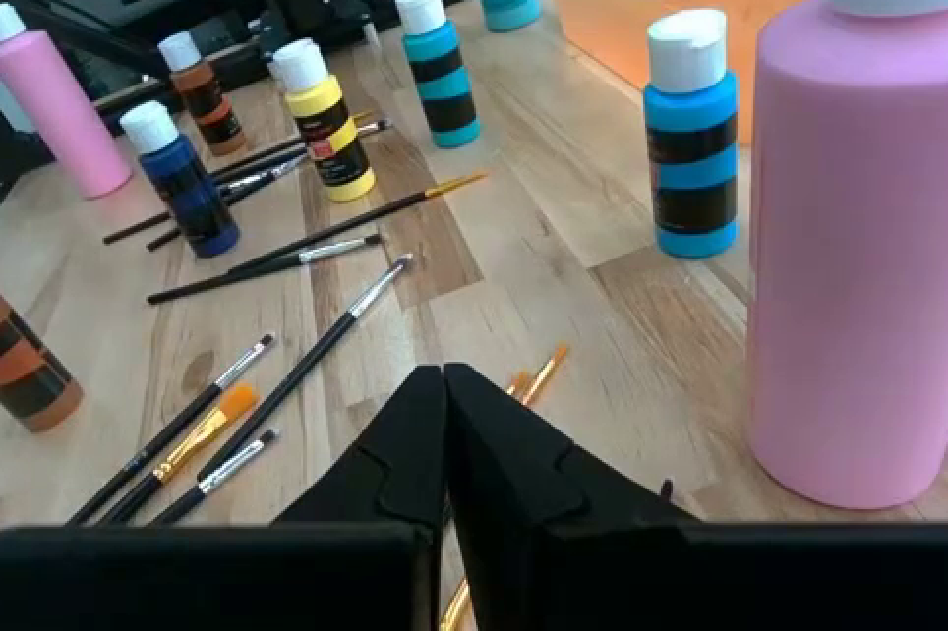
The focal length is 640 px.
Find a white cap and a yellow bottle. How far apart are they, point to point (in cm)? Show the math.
White cap: pixel (689, 32), depth: about 22.9 cm
Yellow bottle: pixel (313, 91), depth: about 36.6 cm
Offset in the image plane: about 15.3 cm
Depth offset = 36.6 - 22.9 = 13.7 cm
Straight-line distance = sqrt(offset in the image plane^2 + depth offset^2) = sqrt(15.3^2 + 13.7^2) = 20.5 cm
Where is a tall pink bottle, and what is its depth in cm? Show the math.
Position in the image: (26, 59)
Opposite edges: (27, 114), (75, 82)
Apparent size = sqrt((75 - 27)^2 + (114 - 82)^2) = 58 px
Real size: about 4.6 cm
Distance = focal length * real size / apparent size = 640 * 4.6 / 58 = 50.8 cm
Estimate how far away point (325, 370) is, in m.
0.301
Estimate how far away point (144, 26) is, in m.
0.959
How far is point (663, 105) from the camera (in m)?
0.246
